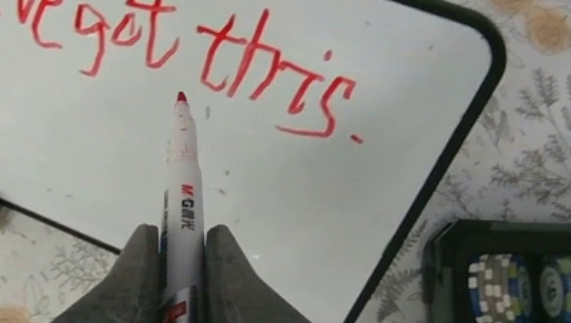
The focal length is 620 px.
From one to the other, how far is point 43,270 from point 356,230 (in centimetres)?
21.4

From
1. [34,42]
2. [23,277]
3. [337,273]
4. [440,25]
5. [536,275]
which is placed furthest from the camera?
[23,277]

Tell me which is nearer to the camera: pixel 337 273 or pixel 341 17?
pixel 341 17

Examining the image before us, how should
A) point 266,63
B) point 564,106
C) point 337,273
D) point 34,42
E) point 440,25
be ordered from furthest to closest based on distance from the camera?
point 564,106, point 337,273, point 34,42, point 266,63, point 440,25

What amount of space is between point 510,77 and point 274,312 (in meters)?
0.38

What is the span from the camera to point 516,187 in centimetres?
42.0

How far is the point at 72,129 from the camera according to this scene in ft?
1.07

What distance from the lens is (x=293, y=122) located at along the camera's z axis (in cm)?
29.0

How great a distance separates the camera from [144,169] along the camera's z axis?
0.33 metres

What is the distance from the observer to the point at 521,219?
417 mm

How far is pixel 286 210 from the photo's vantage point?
32.2 centimetres

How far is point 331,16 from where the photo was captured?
25.7cm

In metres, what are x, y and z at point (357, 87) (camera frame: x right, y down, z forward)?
(0.030, -0.031, 0.273)

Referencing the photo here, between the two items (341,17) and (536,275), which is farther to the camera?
(536,275)

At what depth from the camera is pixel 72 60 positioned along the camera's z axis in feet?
0.99

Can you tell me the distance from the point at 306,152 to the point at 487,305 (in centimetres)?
13.4

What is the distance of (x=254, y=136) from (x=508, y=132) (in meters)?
0.20

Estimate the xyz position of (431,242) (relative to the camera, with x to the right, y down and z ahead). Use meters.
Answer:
(0.084, 0.047, 0.380)

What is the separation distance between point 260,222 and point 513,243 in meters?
0.14

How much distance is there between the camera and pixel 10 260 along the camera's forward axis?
395 mm

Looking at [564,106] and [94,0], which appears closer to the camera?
[94,0]

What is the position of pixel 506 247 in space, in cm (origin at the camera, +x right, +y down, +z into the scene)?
(11.9, 4.8, 36.3)

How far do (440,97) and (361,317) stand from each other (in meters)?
0.18
